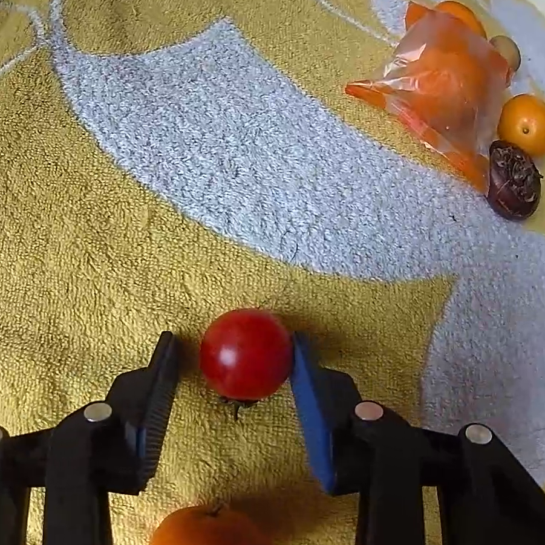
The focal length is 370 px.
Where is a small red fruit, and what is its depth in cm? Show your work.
Pixel: (244, 350)
Edge pixels: (199, 355), (291, 355)
Apparent span = 291 - 199 = 92 px
Real span ≈ 2.8 cm
Depth = focal length * real span / apparent span = 370 * 2.8 / 92 = 11.3 cm
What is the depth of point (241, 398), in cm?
11.1
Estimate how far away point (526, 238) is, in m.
0.155
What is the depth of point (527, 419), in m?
0.126
